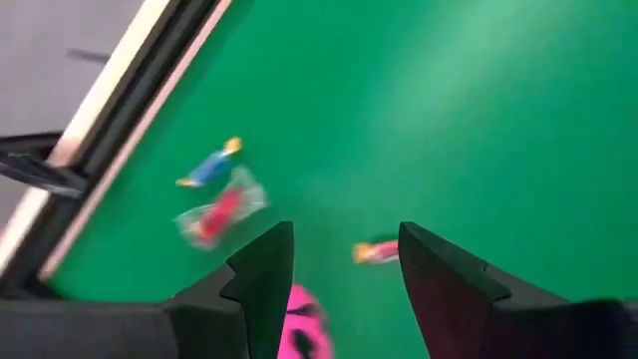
gripper translation to the red-orange candy at (376, 252) = 1.3 in to the right, 3.5 in down and 5.2 in forward
